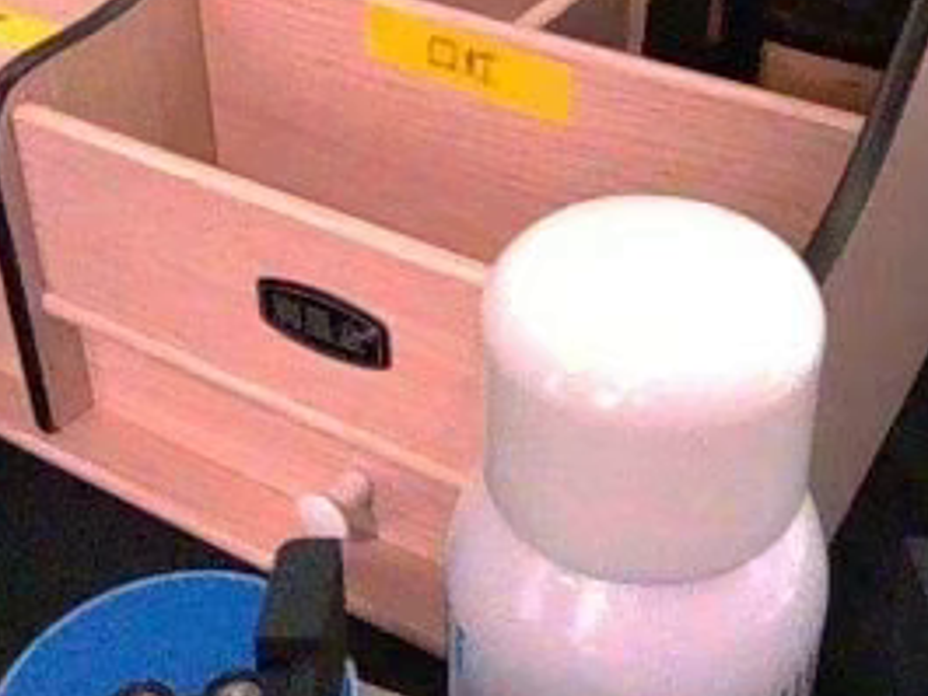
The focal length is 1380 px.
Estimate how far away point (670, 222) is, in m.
0.147
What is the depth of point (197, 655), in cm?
21.1
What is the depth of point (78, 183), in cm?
27.6
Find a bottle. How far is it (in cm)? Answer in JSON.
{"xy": [632, 564], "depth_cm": 13.7}
